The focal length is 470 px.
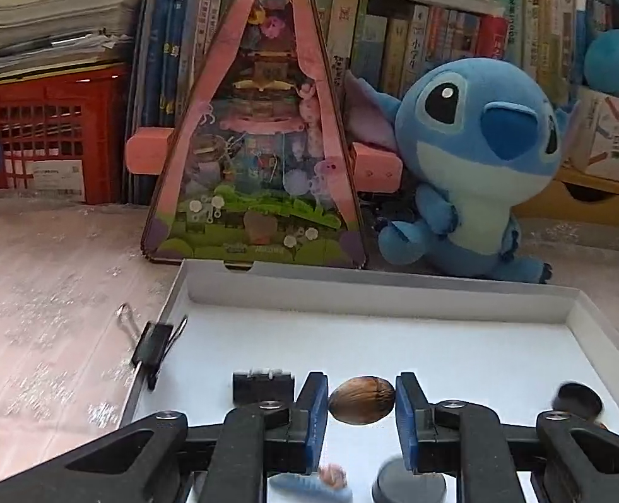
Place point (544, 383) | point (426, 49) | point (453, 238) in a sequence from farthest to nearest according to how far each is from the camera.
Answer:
point (426, 49), point (453, 238), point (544, 383)

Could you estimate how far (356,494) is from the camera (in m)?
0.20

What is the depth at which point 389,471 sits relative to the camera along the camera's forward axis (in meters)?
0.20

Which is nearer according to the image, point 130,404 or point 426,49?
point 130,404

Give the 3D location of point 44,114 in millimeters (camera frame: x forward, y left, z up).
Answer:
(395, 262, 134)

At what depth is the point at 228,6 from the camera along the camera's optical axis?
28.4cm

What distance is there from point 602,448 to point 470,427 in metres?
0.03

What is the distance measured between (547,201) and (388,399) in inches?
15.93

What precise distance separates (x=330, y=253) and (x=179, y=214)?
12.5 cm

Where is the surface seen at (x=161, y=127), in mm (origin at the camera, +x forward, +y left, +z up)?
(429, 144, 119)

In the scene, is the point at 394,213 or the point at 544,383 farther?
the point at 394,213

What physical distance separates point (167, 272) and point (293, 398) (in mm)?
166

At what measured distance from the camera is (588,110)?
0.45m

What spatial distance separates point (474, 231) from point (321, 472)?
24.2 centimetres

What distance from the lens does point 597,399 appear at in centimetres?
25.0

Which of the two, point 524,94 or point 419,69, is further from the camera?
point 419,69

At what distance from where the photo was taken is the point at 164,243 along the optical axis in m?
0.37

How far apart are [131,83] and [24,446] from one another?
0.34 meters

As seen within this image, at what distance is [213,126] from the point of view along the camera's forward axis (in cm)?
33.9

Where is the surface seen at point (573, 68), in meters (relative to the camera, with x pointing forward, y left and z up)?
(0.461, -0.303, 0.221)

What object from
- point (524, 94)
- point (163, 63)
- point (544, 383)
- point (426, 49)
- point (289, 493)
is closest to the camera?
point (289, 493)

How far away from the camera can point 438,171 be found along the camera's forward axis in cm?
36.0

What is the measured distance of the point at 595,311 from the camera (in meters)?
0.30
